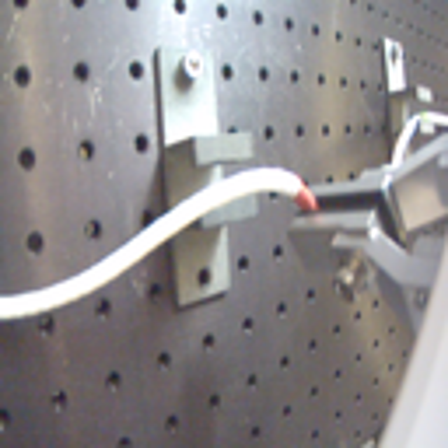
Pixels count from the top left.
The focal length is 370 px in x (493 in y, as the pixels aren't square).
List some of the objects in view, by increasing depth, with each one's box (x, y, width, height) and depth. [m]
- gray mounting bracket: [154, 49, 105, 255]; 0.136 m
- gray mounting bracket: [382, 38, 52, 102]; 0.258 m

